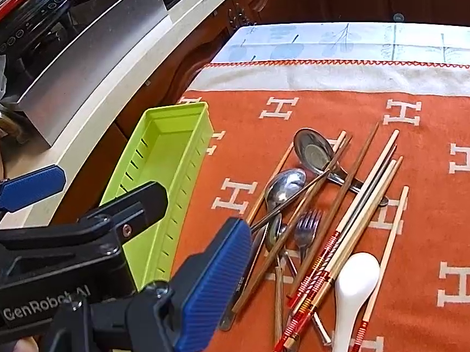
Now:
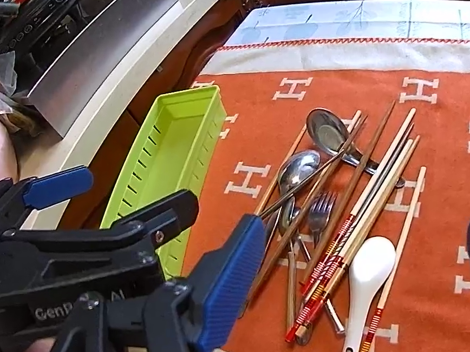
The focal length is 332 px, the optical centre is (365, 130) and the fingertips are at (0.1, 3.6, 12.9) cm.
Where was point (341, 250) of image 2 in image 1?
[327, 265]
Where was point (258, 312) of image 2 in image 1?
[245, 325]
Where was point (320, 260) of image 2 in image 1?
[307, 275]
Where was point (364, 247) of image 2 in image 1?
[349, 263]
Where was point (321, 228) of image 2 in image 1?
[308, 244]
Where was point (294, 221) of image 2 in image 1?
[281, 237]
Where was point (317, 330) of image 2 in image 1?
[304, 342]
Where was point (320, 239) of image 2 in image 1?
[307, 254]
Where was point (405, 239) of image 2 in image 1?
[388, 256]
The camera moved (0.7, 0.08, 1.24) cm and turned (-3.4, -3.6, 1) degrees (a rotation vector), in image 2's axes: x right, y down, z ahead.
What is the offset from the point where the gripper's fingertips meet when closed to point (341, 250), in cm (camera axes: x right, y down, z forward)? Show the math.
Same point in image 1: (327, 265)
Lens distortion: too large to triangulate
Estimated depth ≈ 28.0 cm
Right of the camera ≈ -2.1 cm
Down from the camera ≈ 10.7 cm
From the fingertips = (right, down, depth) − fingertips = (-2.1, 10.7, 28.0) − (0.1, 3.6, 12.9) = (-2.2, 7.1, 15.1) cm
Would the fingertips close on that exact spot? no
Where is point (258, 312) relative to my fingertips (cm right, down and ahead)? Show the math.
Same point in image 1: (245, 325)
Lens distortion: too large to triangulate
Estimated depth ≈ 26.2 cm
Right of the camera ≈ -10.0 cm
Down from the camera ≈ 16.9 cm
From the fingertips = (right, down, depth) − fingertips = (-10.0, 16.9, 26.2) − (0.1, 3.6, 12.9) = (-10.1, 13.3, 13.3) cm
Would the fingertips close on that exact spot? no
